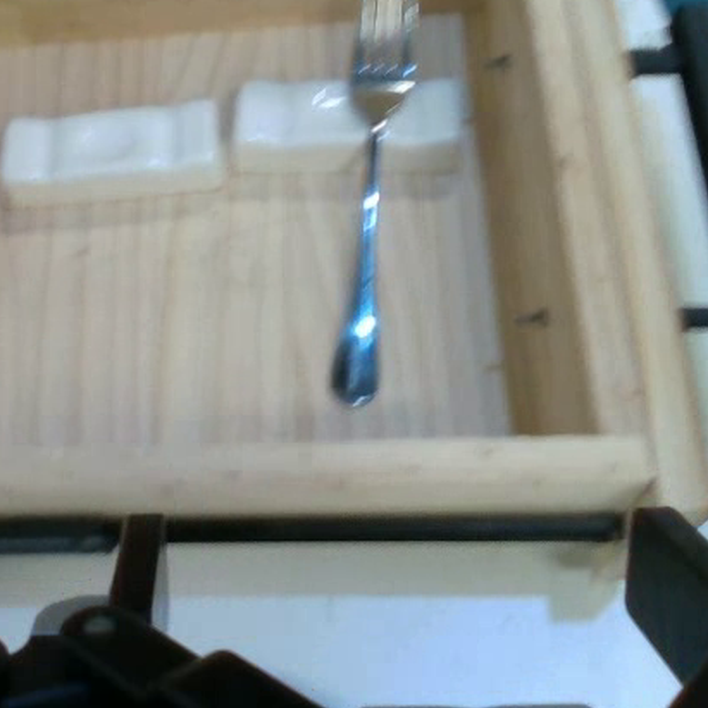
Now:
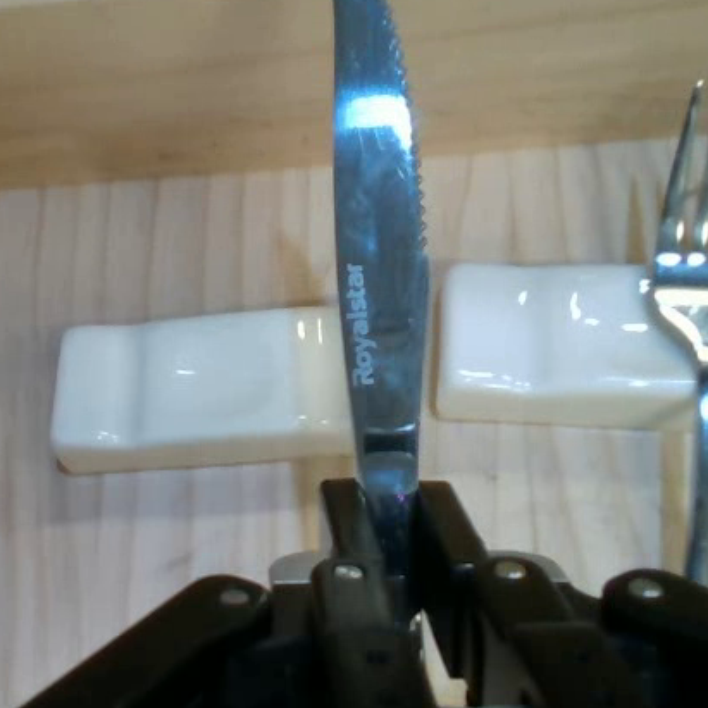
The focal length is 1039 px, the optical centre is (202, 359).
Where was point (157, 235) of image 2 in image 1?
[66, 75]
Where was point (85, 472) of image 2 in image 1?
[20, 208]
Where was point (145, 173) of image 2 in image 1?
[59, 38]
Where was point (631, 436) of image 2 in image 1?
[342, 176]
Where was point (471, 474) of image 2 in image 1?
[252, 200]
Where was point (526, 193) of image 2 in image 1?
[291, 49]
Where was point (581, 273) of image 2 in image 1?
[314, 83]
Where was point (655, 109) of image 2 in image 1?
out of view
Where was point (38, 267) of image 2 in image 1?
out of view
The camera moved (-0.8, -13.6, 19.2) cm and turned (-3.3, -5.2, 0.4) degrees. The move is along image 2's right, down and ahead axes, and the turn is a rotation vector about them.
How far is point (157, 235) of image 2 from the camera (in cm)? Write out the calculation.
Match in image 1: (66, 75)
Lens distortion: small
Corrected for the turn = (66, 75) rotated by (3.3, 5.2, -0.4) degrees = (157, 13)
Parallax in y = 13 - 235 = -222 px
Pixels from centre = 13 - 359 = -346 px
Depth = (focal length · move down - pixels from centre · move ahead) / parallax = (1039 · (-13.6) - (-346) · 19.2) / (-222) = (-14130.4 - (-6643.2)) / (-222) = -7487.2 / (-222) = 33.7 cm
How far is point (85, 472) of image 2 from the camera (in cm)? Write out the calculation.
Match in image 1: (20, 208)
Lens distortion: small
Corrected for the turn = (20, 208) rotated by (3.3, 5.2, -0.4) degrees = (113, 149)
Parallax in y = 149 - 472 = -323 px
Pixels from centre = 149 - 359 = -210 px
Depth = (focal length · move down - pixels from centre · move ahead) / parallax = (1039 · (-13.6) - (-210) · 19.2) / (-323) = (-14130.4 - (-4032)) / (-323) = -10098.4 / (-323) = 31.3 cm
